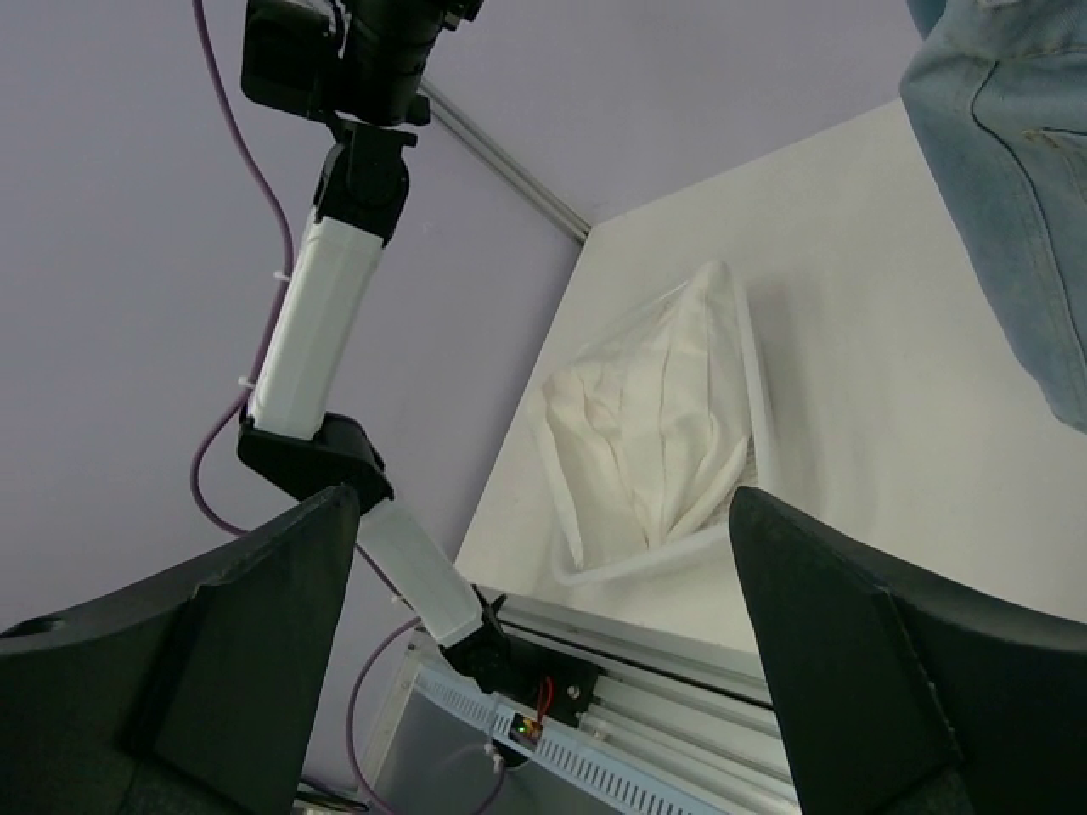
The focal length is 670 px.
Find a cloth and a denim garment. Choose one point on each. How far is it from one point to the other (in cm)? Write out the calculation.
Cloth: at (642, 423), depth ≈ 69.0 cm
Denim garment: at (994, 85), depth ≈ 31.5 cm
Difference across the image ≈ 20.4 cm
Depth difference = 69.0 − 31.5 = 37.5 cm
Distance = √(difference across the image² + depth difference²) = √(20.4² + 37.5²) = 42.7 cm
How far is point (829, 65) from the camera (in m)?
0.819
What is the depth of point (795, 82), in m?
0.857
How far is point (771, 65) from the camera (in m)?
0.846
